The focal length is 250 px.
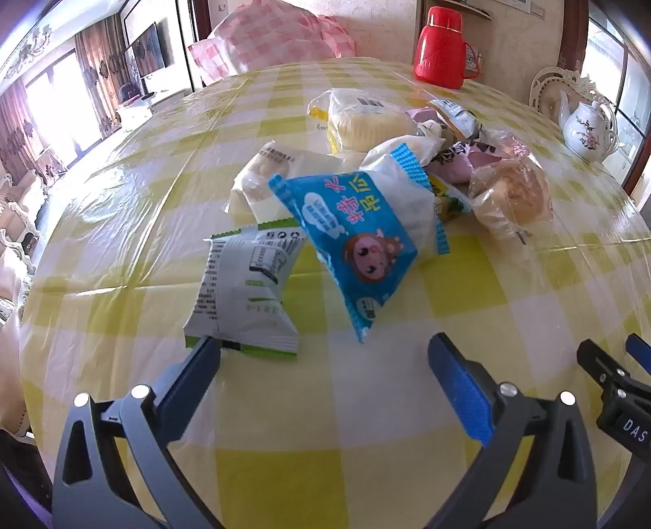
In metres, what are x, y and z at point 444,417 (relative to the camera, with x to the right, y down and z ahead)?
(0.056, 0.070, 0.092)

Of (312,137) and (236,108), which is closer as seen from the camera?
(312,137)

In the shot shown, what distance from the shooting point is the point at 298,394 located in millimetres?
102

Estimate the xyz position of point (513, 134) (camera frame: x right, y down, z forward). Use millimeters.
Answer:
(335, -236, 302)

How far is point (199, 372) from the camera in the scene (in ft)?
0.283

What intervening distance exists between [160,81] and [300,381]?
3.872 m

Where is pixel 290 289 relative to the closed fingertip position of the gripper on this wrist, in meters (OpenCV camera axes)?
(-0.018, -0.023, 0.004)

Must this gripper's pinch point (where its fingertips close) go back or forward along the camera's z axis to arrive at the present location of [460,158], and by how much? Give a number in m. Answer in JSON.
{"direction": "forward", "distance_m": 0.030}

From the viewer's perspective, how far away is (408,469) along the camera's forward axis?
0.261 feet

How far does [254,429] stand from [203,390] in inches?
1.14

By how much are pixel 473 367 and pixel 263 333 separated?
8.6 cm

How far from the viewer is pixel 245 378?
4.19 inches

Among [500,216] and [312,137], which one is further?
[312,137]

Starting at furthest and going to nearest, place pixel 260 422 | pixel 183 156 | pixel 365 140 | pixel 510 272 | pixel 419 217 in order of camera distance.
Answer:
pixel 183 156
pixel 365 140
pixel 510 272
pixel 419 217
pixel 260 422

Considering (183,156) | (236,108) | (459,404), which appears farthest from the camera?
(236,108)

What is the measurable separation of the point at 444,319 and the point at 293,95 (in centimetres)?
40.9

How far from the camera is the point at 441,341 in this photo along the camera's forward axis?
9.5cm

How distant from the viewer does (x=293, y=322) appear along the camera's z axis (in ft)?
0.406

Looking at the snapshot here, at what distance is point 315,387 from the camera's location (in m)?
0.105

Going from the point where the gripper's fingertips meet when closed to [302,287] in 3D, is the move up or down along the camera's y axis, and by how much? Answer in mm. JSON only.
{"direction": "up", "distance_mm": 24}

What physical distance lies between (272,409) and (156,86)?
4063 millimetres

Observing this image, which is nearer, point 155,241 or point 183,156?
point 155,241

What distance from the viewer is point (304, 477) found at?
7.9 centimetres

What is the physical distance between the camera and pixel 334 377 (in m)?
0.107

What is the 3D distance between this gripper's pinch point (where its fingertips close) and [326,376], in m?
0.027

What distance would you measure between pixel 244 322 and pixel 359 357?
0.181ft

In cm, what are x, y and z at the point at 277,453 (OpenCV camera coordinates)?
(-2.1, 8.1, 8.6)
